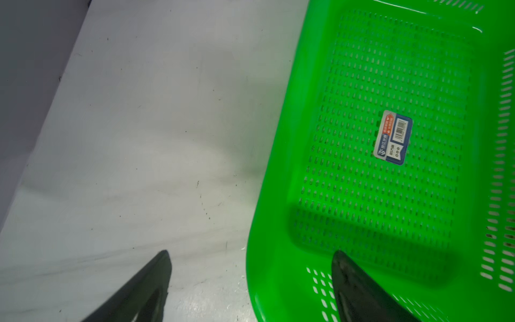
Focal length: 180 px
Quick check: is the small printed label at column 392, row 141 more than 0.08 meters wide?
no
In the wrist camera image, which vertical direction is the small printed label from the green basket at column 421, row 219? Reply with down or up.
up
